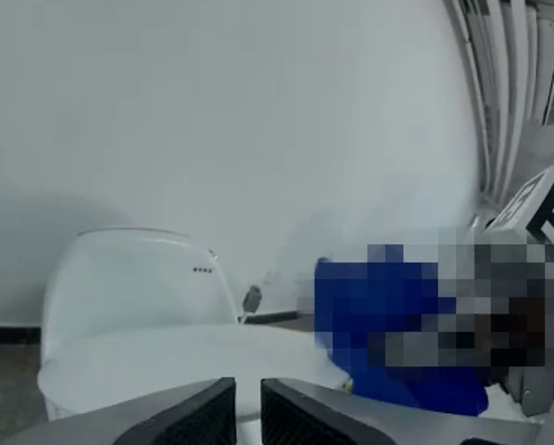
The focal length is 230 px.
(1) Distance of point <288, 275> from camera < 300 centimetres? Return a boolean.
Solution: True
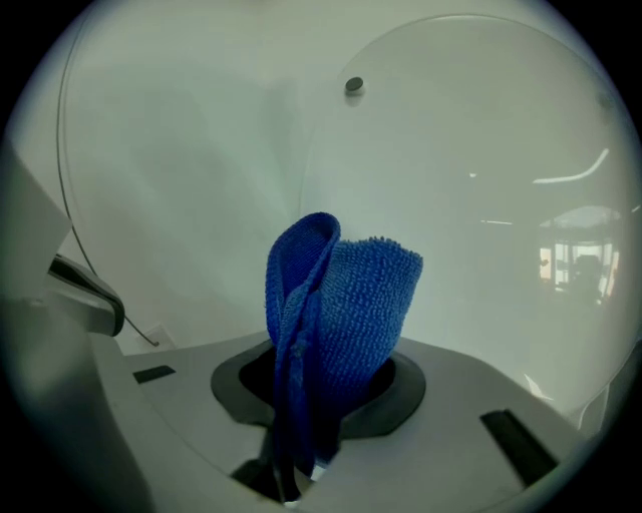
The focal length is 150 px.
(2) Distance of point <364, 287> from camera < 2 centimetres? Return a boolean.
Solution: False
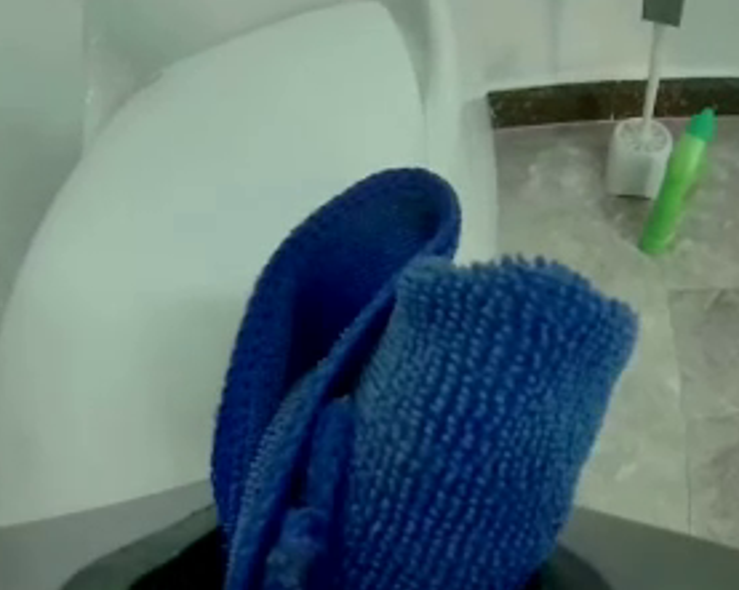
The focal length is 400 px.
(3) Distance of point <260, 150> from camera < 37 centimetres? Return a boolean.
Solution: True
